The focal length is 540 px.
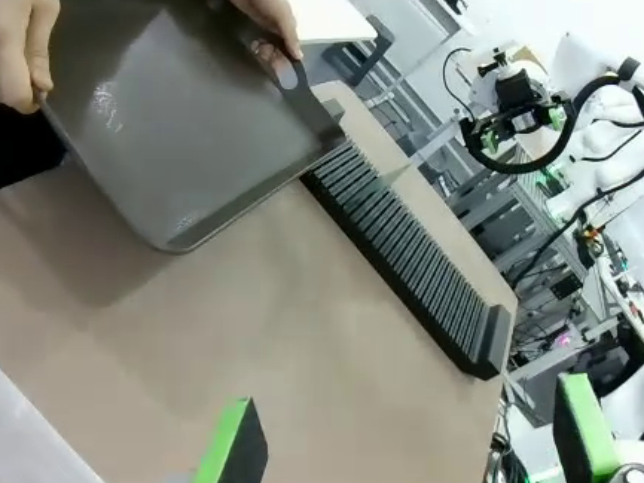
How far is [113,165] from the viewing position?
0.409 meters

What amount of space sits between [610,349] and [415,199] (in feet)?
9.820

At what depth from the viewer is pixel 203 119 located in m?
0.522

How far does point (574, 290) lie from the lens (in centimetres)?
247.7

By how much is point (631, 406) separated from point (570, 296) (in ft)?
5.993

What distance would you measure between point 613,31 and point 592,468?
409.5 cm

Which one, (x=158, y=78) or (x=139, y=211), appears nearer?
(x=139, y=211)

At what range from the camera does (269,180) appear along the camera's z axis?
0.556m

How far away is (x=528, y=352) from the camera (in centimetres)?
293.5

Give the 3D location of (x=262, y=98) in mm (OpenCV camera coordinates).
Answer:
(-71, -168, 619)

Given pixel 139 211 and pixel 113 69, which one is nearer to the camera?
pixel 139 211

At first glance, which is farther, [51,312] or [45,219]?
[45,219]

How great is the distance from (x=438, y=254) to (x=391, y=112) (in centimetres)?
302.6

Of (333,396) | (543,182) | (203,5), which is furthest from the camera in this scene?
(543,182)

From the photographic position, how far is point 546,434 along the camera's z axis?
36.91 inches

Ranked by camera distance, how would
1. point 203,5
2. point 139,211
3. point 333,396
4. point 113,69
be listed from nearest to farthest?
point 139,211
point 113,69
point 333,396
point 203,5

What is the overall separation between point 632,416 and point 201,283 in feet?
2.628

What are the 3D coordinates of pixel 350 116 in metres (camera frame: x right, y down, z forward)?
(0.050, -0.227, 0.960)

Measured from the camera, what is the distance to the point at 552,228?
94.98 inches

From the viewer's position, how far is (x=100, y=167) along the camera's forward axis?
393mm

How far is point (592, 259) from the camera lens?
2.432 metres

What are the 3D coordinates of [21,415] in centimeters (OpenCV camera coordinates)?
(-15.3, 8.6, 23.3)

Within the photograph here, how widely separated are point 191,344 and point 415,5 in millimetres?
3740
